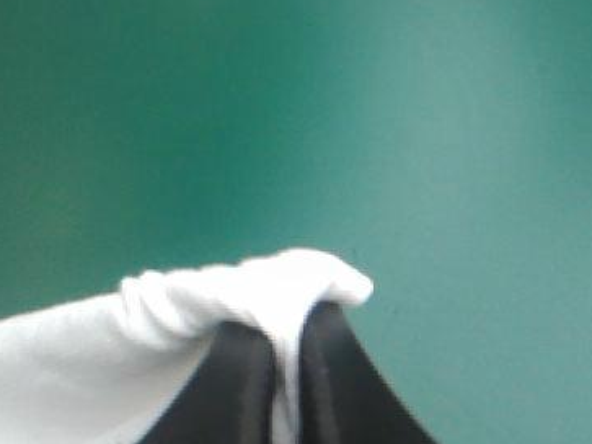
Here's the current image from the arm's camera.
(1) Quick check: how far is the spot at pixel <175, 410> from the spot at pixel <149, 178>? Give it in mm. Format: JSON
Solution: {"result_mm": 549}
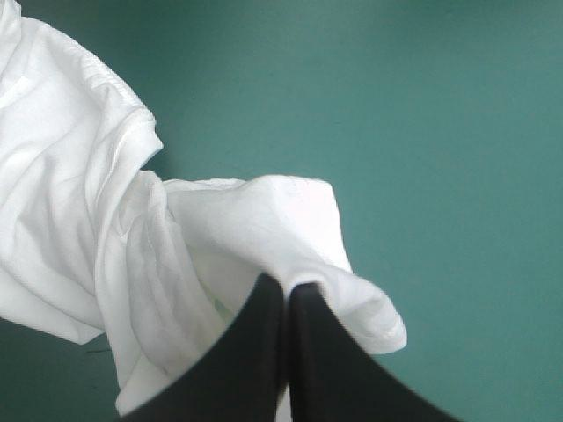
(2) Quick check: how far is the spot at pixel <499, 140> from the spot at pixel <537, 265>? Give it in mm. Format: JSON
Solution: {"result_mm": 113}
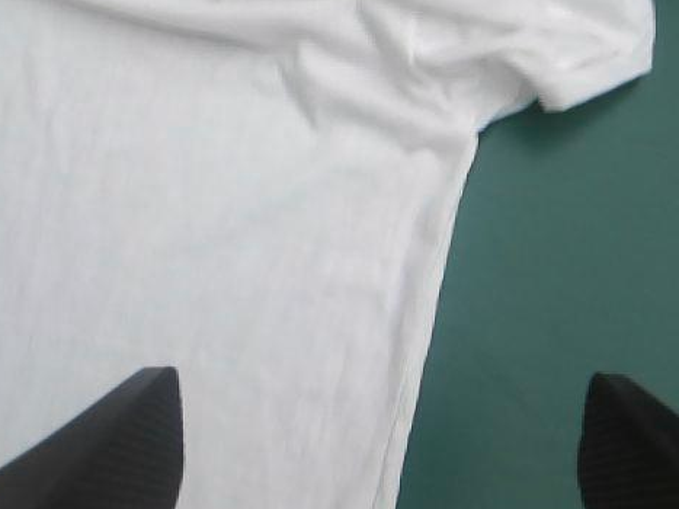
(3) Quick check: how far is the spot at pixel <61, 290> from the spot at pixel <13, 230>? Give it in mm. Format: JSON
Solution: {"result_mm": 45}
